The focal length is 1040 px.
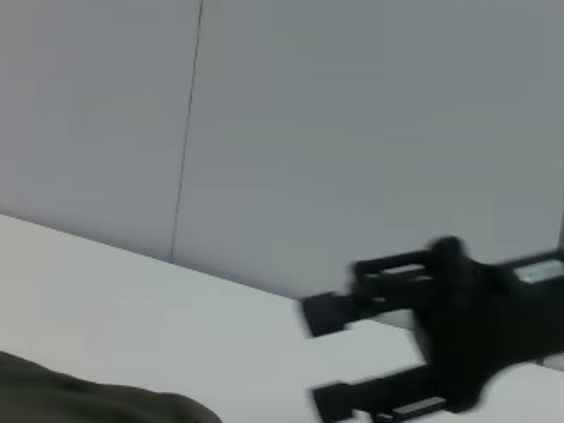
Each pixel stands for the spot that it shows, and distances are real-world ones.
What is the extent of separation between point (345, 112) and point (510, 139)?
153mm

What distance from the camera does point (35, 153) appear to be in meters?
1.121

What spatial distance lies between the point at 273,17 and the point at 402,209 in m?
0.217

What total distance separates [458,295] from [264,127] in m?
0.516

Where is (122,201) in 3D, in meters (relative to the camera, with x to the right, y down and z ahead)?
(-0.165, -0.011, 1.078)

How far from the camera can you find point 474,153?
0.895m

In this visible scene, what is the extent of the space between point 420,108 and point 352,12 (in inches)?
4.24

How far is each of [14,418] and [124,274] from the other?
0.368m

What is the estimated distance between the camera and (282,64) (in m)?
0.973

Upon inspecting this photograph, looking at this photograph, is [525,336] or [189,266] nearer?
[525,336]

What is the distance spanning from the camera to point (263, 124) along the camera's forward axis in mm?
989

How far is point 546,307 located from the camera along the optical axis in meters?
0.498

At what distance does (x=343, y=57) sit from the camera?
0.941m

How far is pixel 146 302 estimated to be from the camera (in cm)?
90.2

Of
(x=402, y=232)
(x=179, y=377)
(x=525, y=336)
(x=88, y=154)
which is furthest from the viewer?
(x=88, y=154)

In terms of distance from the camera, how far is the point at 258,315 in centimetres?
91.0

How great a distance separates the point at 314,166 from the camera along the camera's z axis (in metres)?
0.969

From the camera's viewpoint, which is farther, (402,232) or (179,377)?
(402,232)

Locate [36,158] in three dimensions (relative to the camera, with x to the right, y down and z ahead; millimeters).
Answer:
(-264, -57, 1122)

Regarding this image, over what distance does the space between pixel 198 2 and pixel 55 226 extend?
29.5cm

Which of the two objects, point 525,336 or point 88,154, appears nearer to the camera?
point 525,336

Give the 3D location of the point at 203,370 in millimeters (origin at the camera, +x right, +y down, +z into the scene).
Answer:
(-57, 114, 749)

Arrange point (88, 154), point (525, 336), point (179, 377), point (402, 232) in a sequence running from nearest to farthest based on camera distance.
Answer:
1. point (525, 336)
2. point (179, 377)
3. point (402, 232)
4. point (88, 154)
